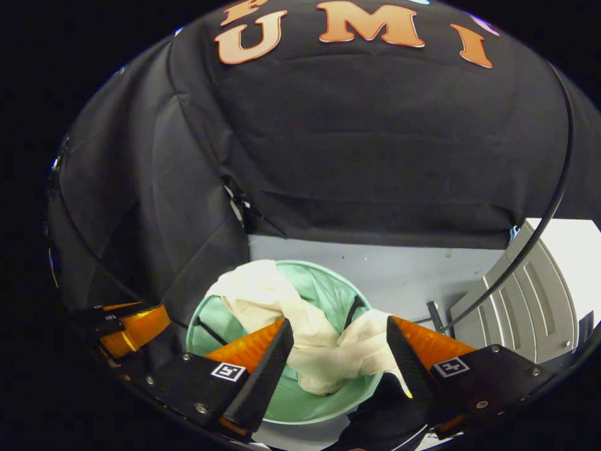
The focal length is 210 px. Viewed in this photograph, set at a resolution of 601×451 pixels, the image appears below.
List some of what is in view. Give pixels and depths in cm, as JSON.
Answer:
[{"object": "pale grey floor", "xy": [372, 262], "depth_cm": 95.4}]

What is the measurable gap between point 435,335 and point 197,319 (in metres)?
0.46

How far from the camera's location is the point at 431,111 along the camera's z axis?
48.1 cm

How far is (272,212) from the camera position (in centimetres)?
111.7

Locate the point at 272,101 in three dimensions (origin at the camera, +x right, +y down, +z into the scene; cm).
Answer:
(-13.6, -55.0, 64.4)

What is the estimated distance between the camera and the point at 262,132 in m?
0.76

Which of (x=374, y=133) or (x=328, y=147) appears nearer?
(x=374, y=133)

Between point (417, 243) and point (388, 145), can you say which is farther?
point (417, 243)

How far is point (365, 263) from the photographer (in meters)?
0.96

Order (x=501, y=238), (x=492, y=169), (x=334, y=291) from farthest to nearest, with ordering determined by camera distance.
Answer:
(x=501, y=238) > (x=492, y=169) > (x=334, y=291)

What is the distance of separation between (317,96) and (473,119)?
0.60m

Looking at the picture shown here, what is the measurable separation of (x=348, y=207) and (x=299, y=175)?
0.944ft

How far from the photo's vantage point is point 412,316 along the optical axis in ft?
2.26

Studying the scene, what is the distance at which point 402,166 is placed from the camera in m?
0.69

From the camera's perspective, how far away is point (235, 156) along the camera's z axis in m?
0.92

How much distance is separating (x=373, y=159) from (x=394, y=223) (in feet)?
1.32

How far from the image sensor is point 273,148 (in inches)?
32.02

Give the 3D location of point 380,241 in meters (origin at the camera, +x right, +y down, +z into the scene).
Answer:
(0.421, 0.096, 0.996)
